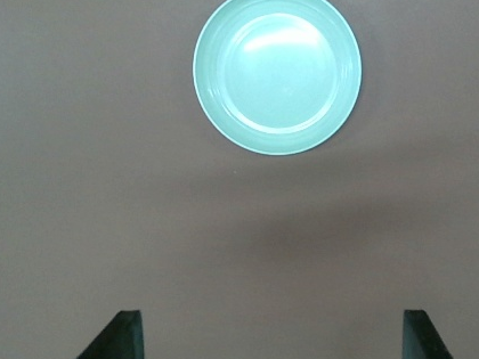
**Point the gripper at the green plate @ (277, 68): going by the camera picture, up or down?**
Up.

**fingertips to the green plate, forward component along the tool axis only?**
Roughly 384 mm.

